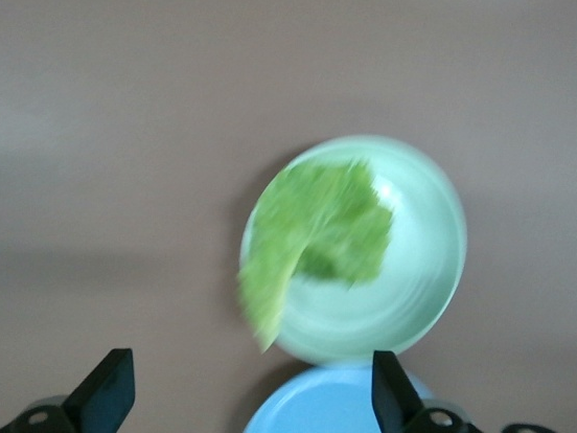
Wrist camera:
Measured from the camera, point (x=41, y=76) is 32 centimetres away.
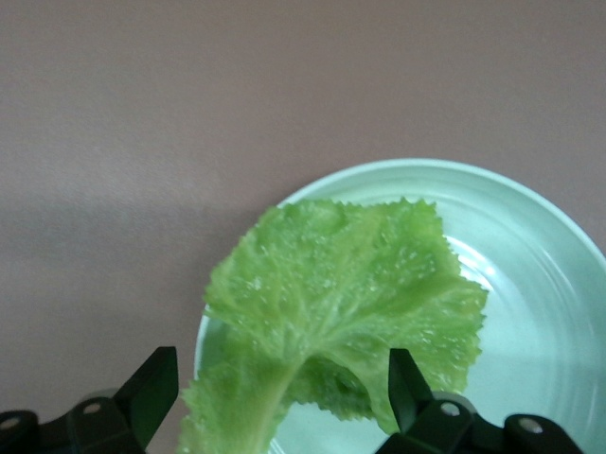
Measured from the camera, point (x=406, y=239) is 17 centimetres away.
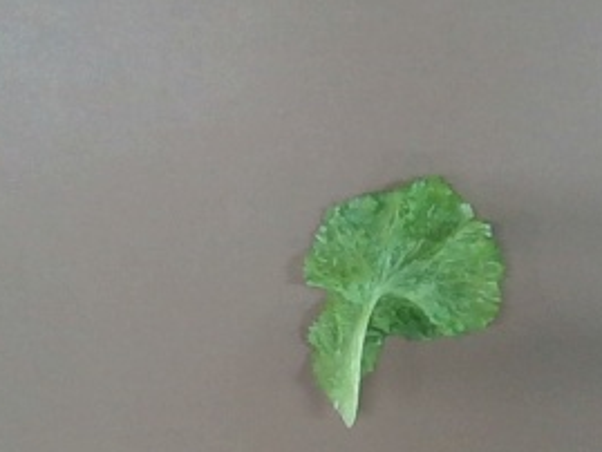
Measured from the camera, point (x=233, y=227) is 59 centimetres away.
